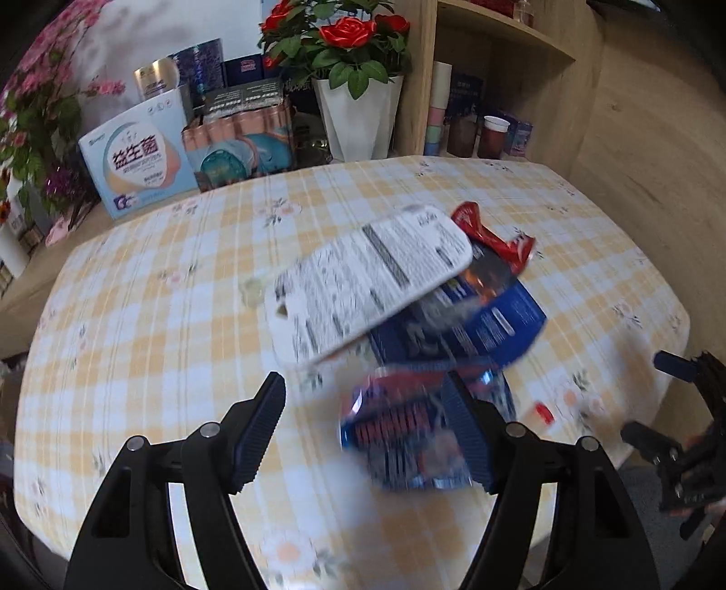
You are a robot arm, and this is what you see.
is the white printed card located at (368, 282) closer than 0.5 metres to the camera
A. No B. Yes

B. Yes

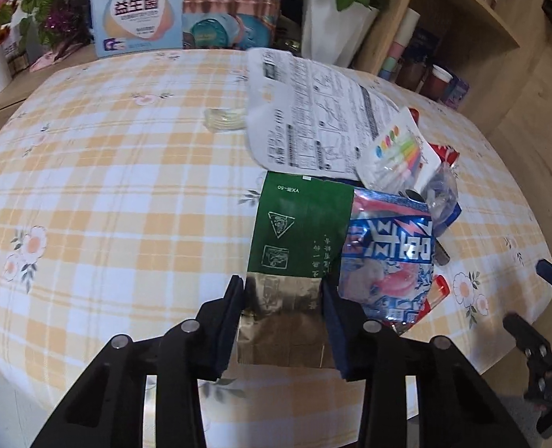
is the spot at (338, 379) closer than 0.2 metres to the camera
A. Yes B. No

A. Yes

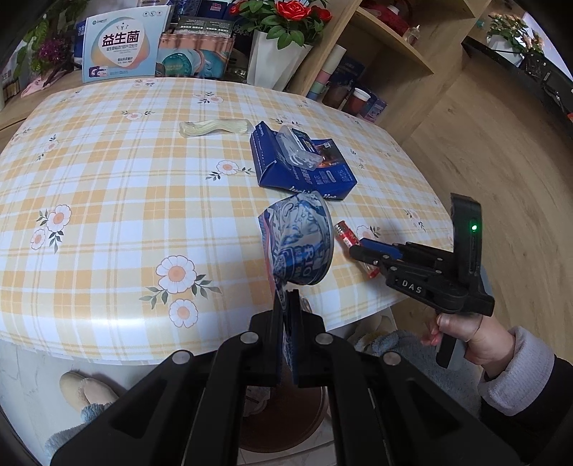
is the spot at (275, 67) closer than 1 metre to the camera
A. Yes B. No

A. Yes

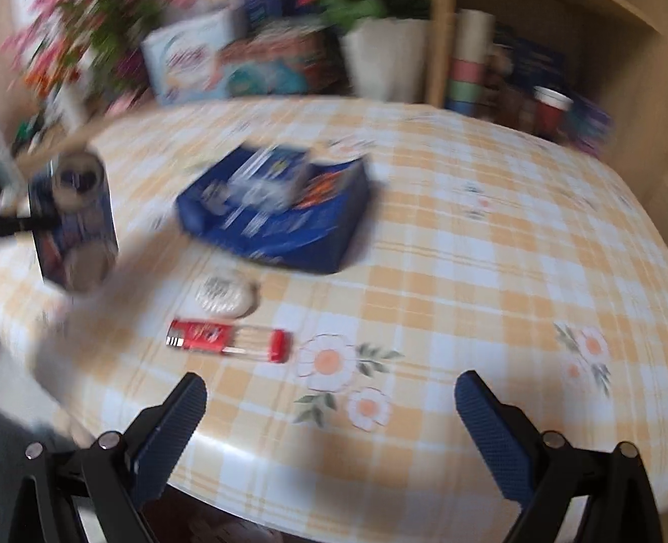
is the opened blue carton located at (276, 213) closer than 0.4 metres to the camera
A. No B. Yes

B. Yes

